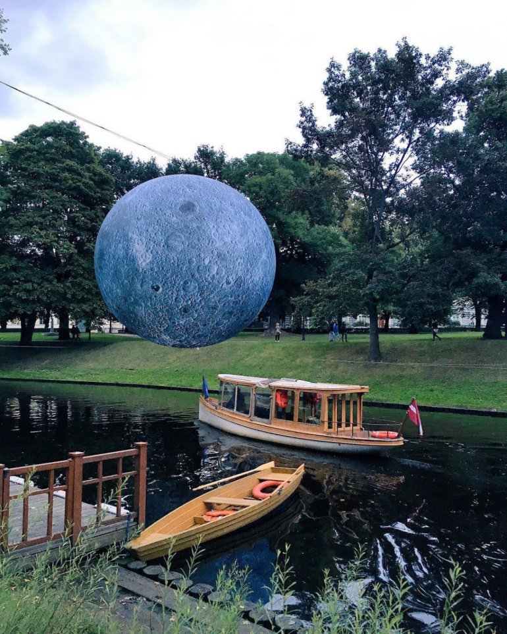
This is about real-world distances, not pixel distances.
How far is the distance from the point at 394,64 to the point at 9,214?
31398 millimetres

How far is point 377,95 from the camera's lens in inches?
1296

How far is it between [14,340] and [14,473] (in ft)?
164

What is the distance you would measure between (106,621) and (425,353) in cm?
3228

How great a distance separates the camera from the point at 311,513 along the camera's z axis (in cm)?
1451

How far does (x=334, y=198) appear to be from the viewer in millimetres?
36219

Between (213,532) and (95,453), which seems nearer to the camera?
(213,532)

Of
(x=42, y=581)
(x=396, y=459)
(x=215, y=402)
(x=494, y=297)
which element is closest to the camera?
(x=42, y=581)

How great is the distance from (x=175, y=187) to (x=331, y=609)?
3336 millimetres

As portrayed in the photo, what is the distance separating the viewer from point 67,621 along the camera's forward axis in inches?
189

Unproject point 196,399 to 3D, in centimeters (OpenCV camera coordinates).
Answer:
(-358, 518, 3281)

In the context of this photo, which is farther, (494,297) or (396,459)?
(494,297)

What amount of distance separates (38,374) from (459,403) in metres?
31.2

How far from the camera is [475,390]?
29359mm

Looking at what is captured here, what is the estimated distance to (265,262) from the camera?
391 cm

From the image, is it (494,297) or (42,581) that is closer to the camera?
(42,581)

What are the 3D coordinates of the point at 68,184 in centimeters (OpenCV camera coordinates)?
(-1489, -1069, 4191)

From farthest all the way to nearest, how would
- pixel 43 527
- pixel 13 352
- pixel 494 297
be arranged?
pixel 13 352 → pixel 494 297 → pixel 43 527

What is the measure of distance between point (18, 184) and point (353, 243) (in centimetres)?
2861

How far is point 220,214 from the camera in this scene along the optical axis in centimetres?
376

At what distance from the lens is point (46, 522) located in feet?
36.0

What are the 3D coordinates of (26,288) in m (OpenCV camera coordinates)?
(-18.21, -2.32, 41.75)

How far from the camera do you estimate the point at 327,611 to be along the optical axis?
15.5 ft
